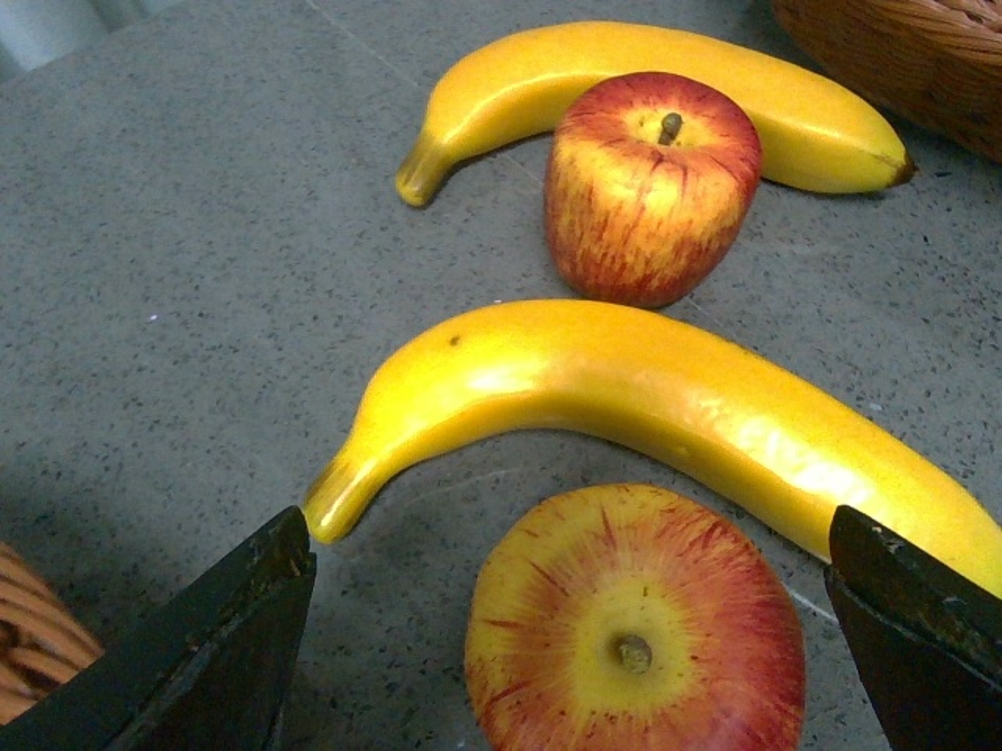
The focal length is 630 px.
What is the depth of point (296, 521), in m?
0.096
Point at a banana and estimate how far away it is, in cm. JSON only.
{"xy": [825, 141], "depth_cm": 22.9}
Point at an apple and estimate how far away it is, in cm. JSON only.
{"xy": [634, 626], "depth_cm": 12.3}
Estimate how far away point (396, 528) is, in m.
0.195
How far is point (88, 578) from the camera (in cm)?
19.3
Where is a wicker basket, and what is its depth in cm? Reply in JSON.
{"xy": [924, 58], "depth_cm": 22.7}
